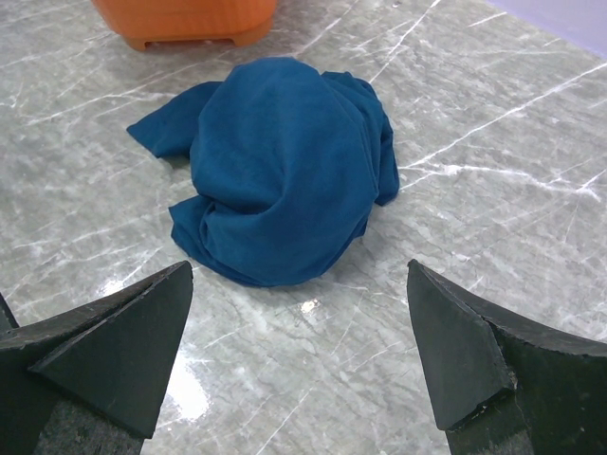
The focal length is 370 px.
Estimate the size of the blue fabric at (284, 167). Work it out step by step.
True span ≈ 23.8 cm
Endpoints: (172, 215), (389, 124)
Span in pixels = √((389 − 172)² + (215 − 124)²) = 235 px
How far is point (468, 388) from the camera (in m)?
0.09
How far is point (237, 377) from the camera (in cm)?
32.5
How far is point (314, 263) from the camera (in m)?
0.33
